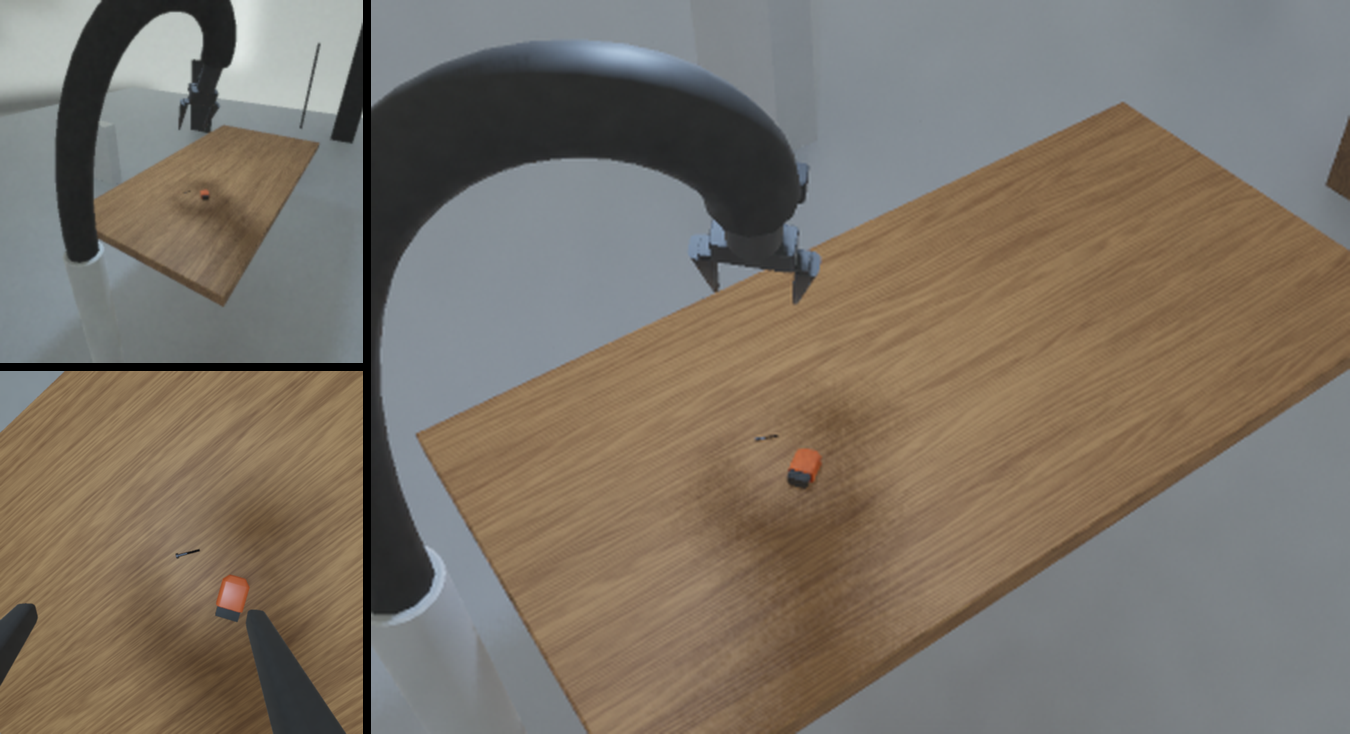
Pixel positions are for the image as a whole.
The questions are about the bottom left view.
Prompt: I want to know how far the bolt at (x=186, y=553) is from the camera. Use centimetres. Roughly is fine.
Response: 31 cm or so.

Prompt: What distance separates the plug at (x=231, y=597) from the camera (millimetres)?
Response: Around 293 mm.

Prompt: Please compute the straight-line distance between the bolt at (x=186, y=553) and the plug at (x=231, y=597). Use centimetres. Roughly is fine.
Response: Just about 6 cm.

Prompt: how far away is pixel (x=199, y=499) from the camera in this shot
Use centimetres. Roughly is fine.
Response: 31 cm.

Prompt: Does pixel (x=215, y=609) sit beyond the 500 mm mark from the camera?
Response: No.

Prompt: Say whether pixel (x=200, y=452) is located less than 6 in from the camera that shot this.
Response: No.

